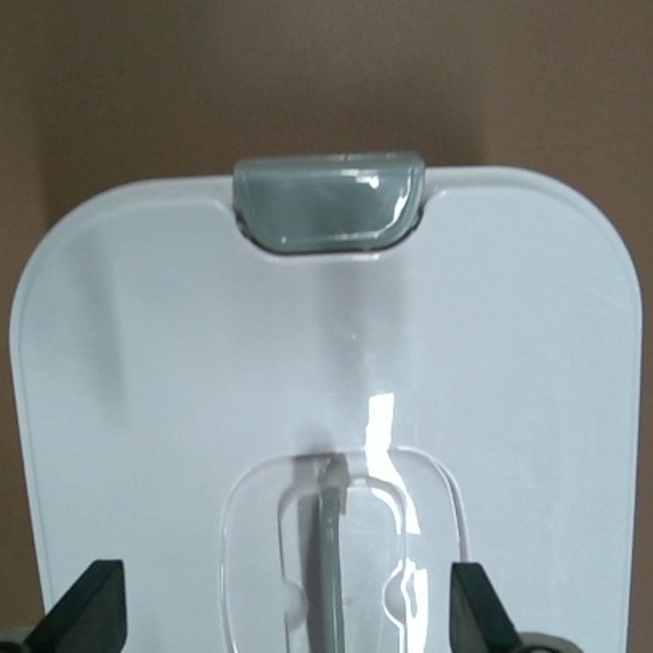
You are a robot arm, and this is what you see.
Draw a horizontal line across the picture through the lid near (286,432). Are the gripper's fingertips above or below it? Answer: Below
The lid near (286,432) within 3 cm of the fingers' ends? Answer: No
